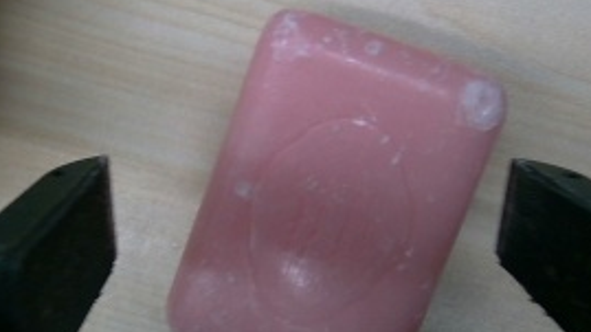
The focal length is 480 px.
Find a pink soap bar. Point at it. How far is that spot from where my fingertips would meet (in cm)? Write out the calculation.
Where the fingertips would meet: at (300, 179), depth ≈ 11.2 cm
Pink soap bar: at (368, 119), depth ≈ 9.5 cm
Forward = object depth - fingertip depth = 9.5 - 11.2 = -1.7 cm
Right of the fingertips ≈ 1.2 cm
Down from the fingertips ≈ -1.3 cm
Straight-line distance = sqrt(forward^2 + right^2 + down^2) = sqrt((-1.7)^2 + 1.2^2 + (-1.3)^2) = 2.5 cm
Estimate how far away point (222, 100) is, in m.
0.128
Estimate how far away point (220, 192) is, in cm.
10.1
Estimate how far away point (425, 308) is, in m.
0.099
